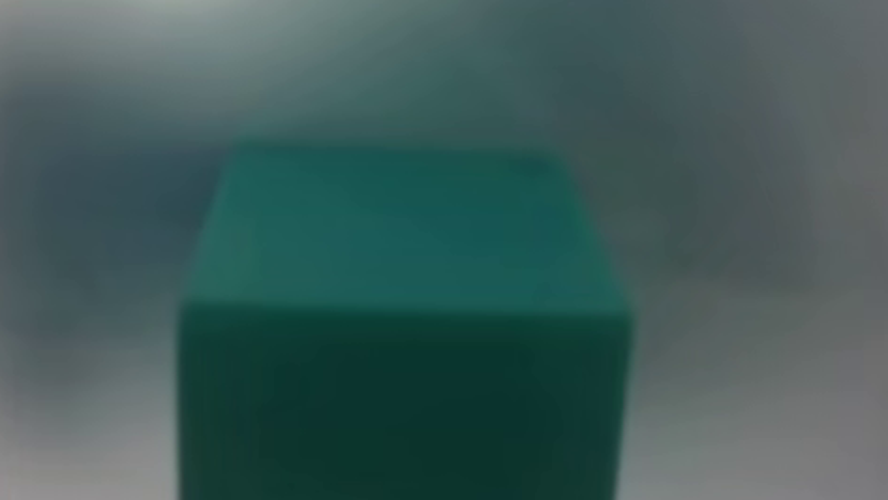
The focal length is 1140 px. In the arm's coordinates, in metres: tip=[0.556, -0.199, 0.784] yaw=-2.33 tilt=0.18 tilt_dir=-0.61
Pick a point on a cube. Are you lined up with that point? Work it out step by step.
Cube: pixel (402, 326)
Where the gripper would land: (410, 365)
Gap right in the image ≈ -0.002 m
Gap up in the image ≈ 0.009 m
Image right, in the arm's axes = (cos(yaw), sin(yaw)) = (cos(-2.33), sin(-2.33)) = (-0.688, -0.725)
Image up, in the arm's axes = (-sin(yaw), cos(yaw)) = (0.725, -0.688)
Move = gap right · image right + gap up · image up = -0.002 · (-0.688, -0.725) + 0.009 · (0.725, -0.688) = (0.008, -0.005) m
Target = tip + move = (0.556, -0.199) + (0.008, -0.005) = (0.564, -0.204) m
Length of the move = √(0.008² + (-0.005)²) = 0.009 m
Lined up (within 0.02 m)? 0.009 < 0.02, so yes
